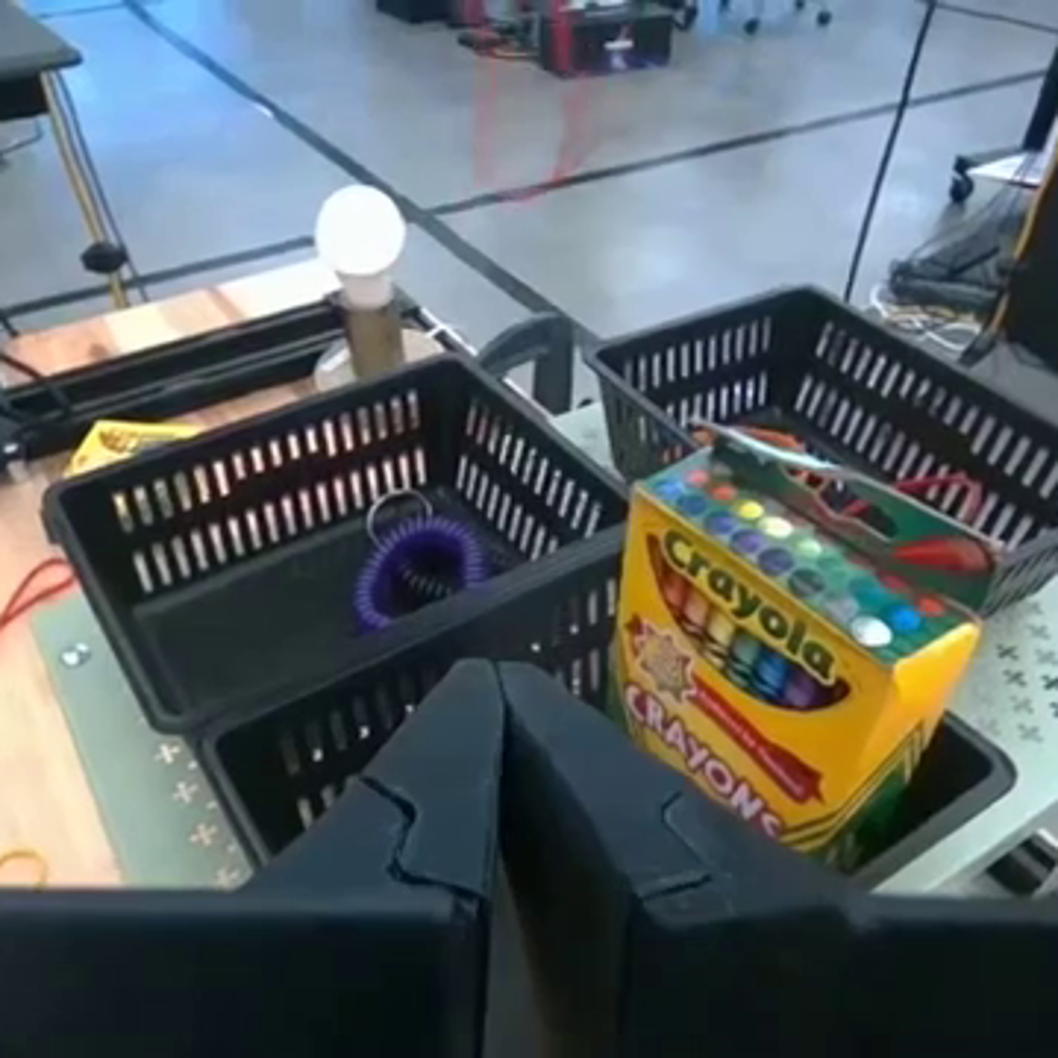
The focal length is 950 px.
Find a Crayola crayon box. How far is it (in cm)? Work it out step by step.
Pixel: (794, 656)
Edges: (624, 573), (938, 713)
Apparent size = √((938 - 624)² + (713 - 573)²) = 344 px
Actual size ≈ 7.5 cm
Distance = focal length · actual size / apparent size = 950 · 7.5 / 344 = 20.7 cm
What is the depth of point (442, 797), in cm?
7.1
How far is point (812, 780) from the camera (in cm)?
20.4
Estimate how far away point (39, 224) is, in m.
3.124
